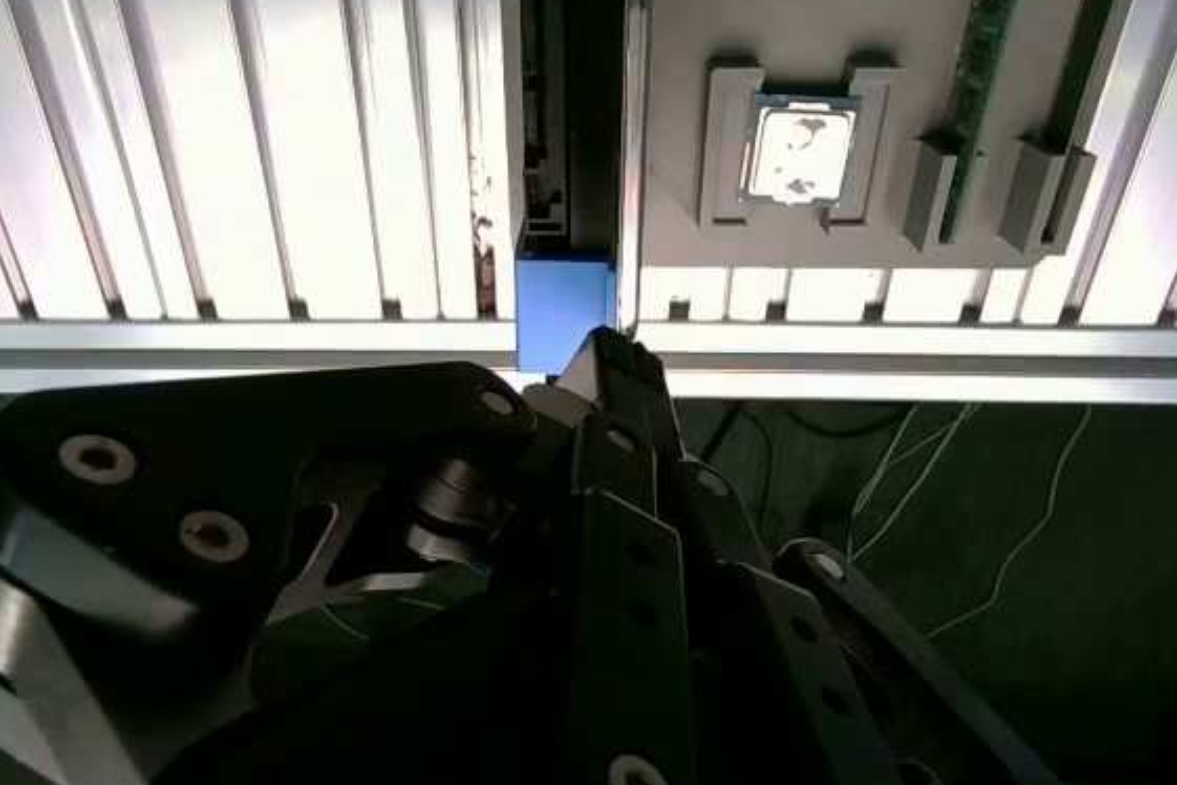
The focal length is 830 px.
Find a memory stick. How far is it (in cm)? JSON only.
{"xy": [989, 49], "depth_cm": 26.0}
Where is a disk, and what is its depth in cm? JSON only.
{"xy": [573, 131], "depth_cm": 15.8}
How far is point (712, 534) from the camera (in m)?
0.113
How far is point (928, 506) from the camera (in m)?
1.436
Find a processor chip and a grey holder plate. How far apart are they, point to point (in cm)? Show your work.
Processor chip: pixel (800, 152), depth ≈ 28.8 cm
Grey holder plate: pixel (722, 5), depth ≈ 27.4 cm
Difference in the image plane ≈ 5.3 cm
Depth difference = 28.8 − 27.4 = 1.4 cm
Total distance = √(difference in the image plane² + depth difference²) = √(5.3² + 1.4²) = 5.5 cm
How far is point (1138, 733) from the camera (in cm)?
175.5
